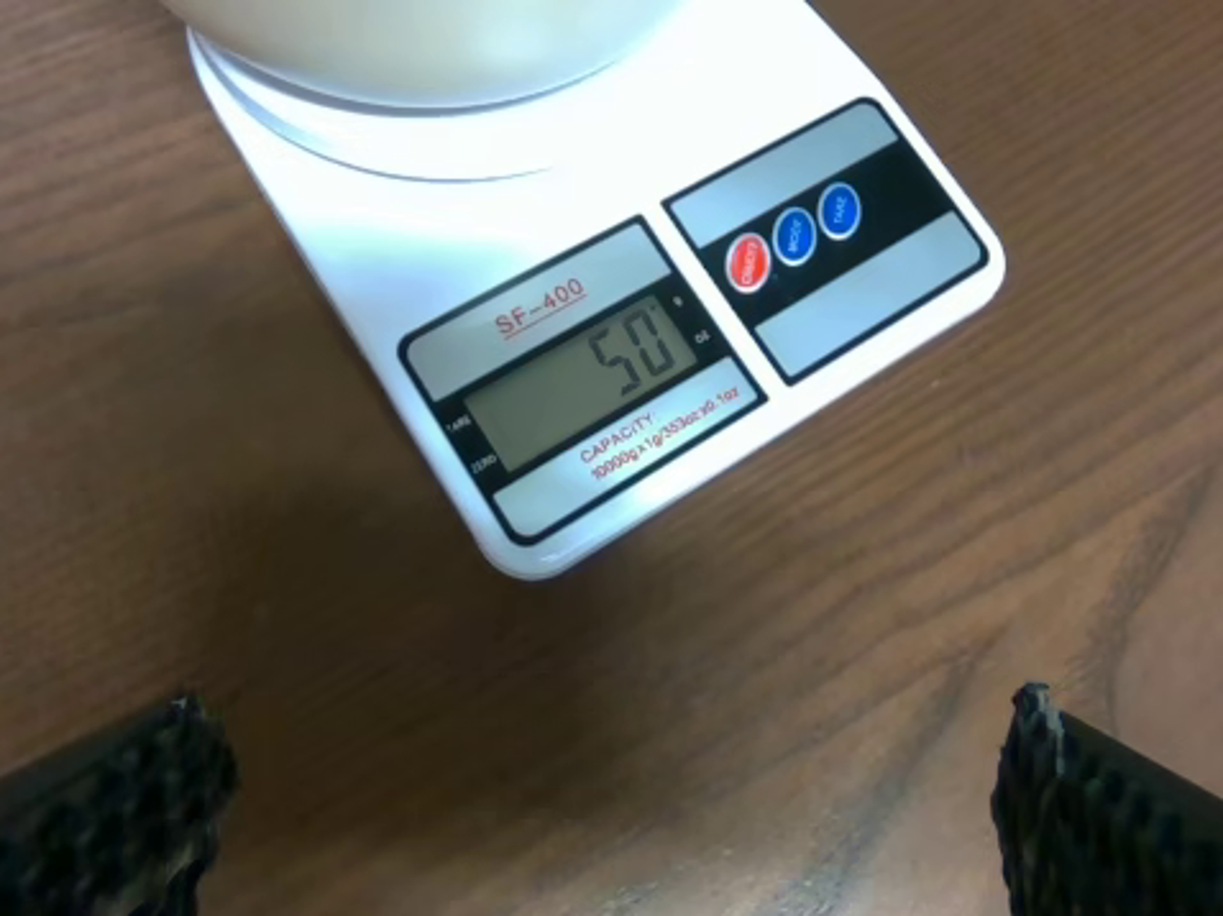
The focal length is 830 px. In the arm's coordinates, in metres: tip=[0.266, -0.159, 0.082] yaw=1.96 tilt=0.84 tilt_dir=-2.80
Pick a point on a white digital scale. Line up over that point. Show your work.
White digital scale: pixel (633, 257)
Spot straight below the gripper: (594, 775)
Error right in the image ≈ 0.007 m
Error up in the image ≈ 0.114 m
Image right, in the arm's axes = (cos(yaw), sin(yaw)) = (cos(1.96), sin(1.96)) = (-0.379, 0.925)
Image up, in the arm's axes = (-sin(yaw), cos(yaw)) = (-0.925, -0.379)
Move = error right · image right + error up · image up = 0.007 · (-0.379, 0.925) + 0.114 · (-0.925, -0.379) = (-0.108, -0.037) m
Target = tip + move = (0.266, -0.159) + (-0.108, -0.037) = (0.158, -0.196) m
Length of the move = √((-0.108)² + (-0.037)²) = 0.114 m
Lined up before the move (within 0.02 m)? 0.114 ≥ 0.02, so no
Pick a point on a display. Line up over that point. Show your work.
Display: pixel (628, 354)
Spot straight below the gripper: (594, 775)
Error right in the image ≈ 0.005 m
Error up in the image ≈ 0.090 m
Image right, in the arm's axes = (cos(yaw), sin(yaw)) = (cos(1.96), sin(1.96)) = (-0.379, 0.925)
Image up, in the arm's axes = (-sin(yaw), cos(yaw)) = (-0.925, -0.379)
Move = error right · image right + error up · image up = 0.005 · (-0.379, 0.925) + 0.090 · (-0.925, -0.379) = (-0.085, -0.029) m
Target = tip + move = (0.266, -0.159) + (-0.085, -0.029) = (0.181, -0.188) m
Length of the move = √((-0.085)² + (-0.029)²) = 0.090 m
Lined up before the move (within 0.02 m)? 0.090 ≥ 0.02, so no
